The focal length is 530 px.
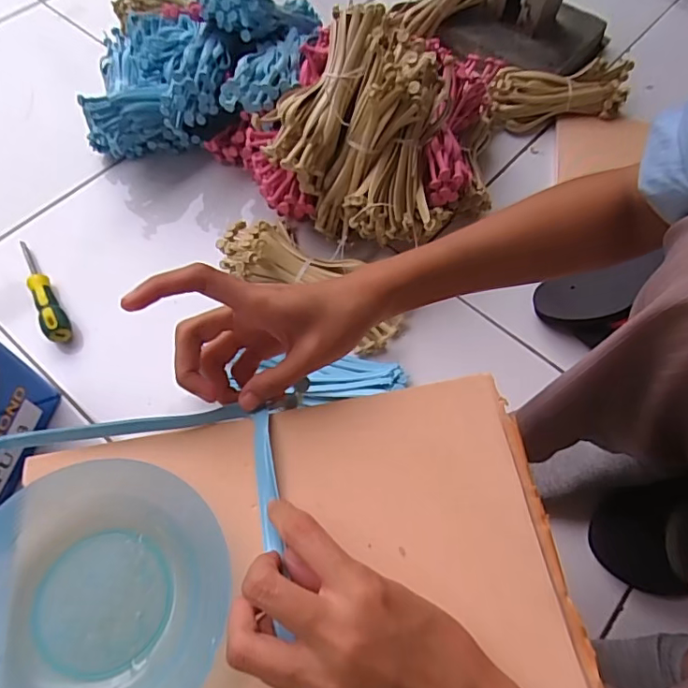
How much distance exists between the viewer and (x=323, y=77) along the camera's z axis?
573 millimetres

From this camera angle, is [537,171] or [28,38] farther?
[28,38]

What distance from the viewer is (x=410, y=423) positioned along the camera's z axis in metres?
0.319

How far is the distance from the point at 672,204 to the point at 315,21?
0.635m

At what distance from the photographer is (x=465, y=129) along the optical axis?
68.1 centimetres

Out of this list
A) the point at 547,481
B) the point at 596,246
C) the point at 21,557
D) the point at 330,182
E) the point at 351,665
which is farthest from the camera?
the point at 330,182

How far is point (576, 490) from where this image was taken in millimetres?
511

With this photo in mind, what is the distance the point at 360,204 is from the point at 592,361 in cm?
33.8

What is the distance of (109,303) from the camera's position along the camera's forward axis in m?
0.689

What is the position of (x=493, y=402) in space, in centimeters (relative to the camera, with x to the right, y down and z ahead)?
(9.1, 3.5, 31.7)

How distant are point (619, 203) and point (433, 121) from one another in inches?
12.16

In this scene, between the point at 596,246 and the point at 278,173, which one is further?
the point at 278,173

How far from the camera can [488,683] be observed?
9.07 inches

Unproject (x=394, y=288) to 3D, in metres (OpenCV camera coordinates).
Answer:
(0.031, -0.034, 0.324)

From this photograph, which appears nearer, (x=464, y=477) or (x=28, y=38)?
(x=464, y=477)

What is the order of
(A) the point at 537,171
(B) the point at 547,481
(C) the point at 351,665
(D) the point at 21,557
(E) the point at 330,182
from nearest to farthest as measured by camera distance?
(C) the point at 351,665, (D) the point at 21,557, (B) the point at 547,481, (E) the point at 330,182, (A) the point at 537,171

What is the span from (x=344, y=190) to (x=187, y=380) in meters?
0.373

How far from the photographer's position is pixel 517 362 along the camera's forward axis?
2.026 ft

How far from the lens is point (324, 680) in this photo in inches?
8.55

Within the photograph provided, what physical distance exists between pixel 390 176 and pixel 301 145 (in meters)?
0.102

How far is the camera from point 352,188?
60.0 cm

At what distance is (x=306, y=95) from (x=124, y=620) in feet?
1.689

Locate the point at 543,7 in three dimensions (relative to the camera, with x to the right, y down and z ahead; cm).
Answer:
(29.8, -50.3, 78.7)
